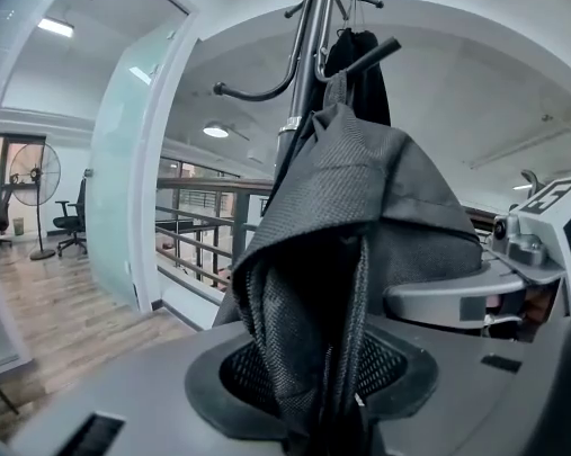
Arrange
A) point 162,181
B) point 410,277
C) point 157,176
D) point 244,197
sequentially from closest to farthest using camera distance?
point 410,277 → point 244,197 → point 157,176 → point 162,181

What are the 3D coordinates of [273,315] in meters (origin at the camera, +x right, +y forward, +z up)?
(-0.006, 0.070, -0.038)

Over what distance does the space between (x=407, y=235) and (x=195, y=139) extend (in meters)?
5.198

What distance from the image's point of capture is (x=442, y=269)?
90 mm

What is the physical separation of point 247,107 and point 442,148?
4.997 meters

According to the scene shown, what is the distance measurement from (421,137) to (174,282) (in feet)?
17.757

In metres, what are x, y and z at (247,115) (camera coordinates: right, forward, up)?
(-0.956, 3.602, 2.638)

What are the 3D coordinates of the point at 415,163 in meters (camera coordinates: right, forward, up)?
(0.090, 0.095, 0.047)

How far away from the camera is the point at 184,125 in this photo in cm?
354.4

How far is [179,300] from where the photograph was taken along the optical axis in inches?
45.65

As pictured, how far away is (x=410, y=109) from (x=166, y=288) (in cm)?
479.5

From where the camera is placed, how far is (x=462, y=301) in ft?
0.208

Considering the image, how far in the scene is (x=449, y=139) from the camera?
2787mm

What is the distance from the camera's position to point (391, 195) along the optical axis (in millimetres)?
94

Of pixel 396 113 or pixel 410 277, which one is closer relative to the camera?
pixel 410 277

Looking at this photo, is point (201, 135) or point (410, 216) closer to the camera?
point (410, 216)

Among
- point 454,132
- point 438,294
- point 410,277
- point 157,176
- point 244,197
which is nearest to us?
point 438,294

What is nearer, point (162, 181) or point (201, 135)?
point (162, 181)

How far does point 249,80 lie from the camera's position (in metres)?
2.667

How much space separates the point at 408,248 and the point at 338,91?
0.162m

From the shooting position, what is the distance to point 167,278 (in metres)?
1.345

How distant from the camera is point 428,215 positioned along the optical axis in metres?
0.089

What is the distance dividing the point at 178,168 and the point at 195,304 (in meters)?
4.510
